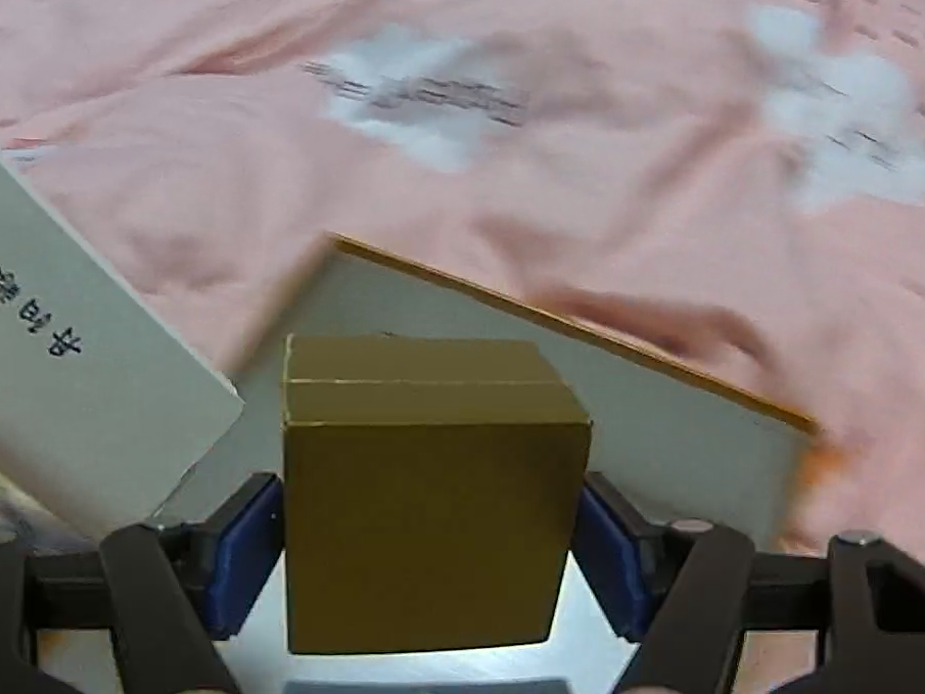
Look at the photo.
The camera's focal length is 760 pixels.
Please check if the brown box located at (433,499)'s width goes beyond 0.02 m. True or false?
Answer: true
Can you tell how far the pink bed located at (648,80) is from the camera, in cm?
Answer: Roughly 43.1 cm.
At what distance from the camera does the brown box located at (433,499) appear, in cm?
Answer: 11.3 cm or so.
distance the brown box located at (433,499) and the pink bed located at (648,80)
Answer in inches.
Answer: Just about 15.1 in.
